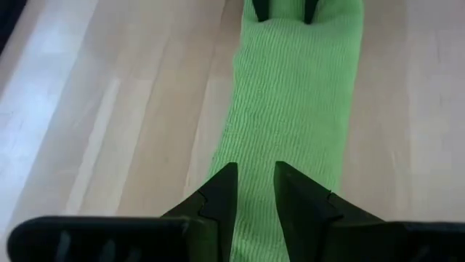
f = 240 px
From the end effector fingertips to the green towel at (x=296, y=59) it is 0.088 meters.
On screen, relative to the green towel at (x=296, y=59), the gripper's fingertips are lower.
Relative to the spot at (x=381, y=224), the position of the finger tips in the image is higher.
